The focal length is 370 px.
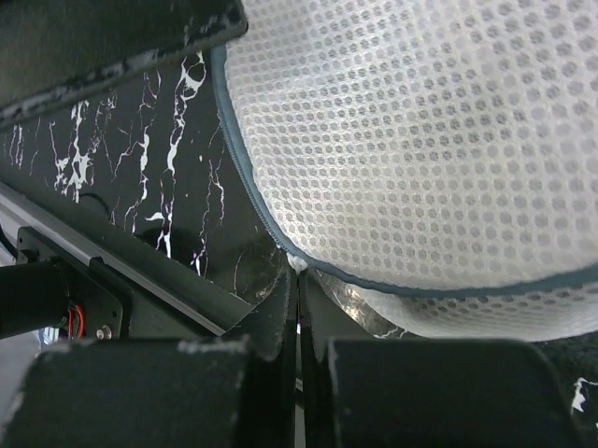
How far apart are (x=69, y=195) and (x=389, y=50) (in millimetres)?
359

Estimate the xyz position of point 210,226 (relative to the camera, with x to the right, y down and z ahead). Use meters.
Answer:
(-0.065, -0.001, 0.257)

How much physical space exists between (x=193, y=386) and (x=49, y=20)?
0.289ft

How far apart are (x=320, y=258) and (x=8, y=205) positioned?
0.462 metres

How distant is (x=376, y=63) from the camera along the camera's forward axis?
0.105m

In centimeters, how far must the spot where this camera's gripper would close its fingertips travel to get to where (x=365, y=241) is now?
4.1

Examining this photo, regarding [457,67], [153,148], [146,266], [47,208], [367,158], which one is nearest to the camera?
[457,67]

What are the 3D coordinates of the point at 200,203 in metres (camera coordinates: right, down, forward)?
(-0.073, -0.017, 0.261)

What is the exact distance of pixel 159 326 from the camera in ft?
0.962

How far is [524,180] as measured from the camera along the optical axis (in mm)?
91

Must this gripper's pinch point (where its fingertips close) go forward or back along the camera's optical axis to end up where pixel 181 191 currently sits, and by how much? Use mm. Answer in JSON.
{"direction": "forward", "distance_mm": 121}

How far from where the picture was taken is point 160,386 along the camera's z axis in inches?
1.23

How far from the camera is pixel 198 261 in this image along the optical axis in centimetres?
26.6

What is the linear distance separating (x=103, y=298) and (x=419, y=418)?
1.129ft

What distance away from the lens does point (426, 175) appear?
0.105m

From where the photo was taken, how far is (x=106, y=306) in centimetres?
31.6

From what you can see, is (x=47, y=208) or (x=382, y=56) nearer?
(x=382, y=56)

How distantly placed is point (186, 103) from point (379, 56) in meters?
0.193

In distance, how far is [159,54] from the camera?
88mm

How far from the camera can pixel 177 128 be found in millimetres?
269

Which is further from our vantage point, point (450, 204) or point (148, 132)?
point (148, 132)

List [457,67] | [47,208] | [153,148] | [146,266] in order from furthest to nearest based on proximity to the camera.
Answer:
[47,208] > [146,266] > [153,148] > [457,67]

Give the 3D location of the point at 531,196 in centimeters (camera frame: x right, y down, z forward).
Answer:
(5.7, -0.8, 9.1)

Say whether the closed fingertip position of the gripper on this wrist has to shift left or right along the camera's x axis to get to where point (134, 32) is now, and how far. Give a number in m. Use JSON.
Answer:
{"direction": "left", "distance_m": 0.038}

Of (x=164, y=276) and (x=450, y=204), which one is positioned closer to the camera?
(x=450, y=204)

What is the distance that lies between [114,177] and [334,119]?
26.3 centimetres

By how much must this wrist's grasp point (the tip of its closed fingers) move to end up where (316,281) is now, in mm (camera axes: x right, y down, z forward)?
(6, -1, -24)
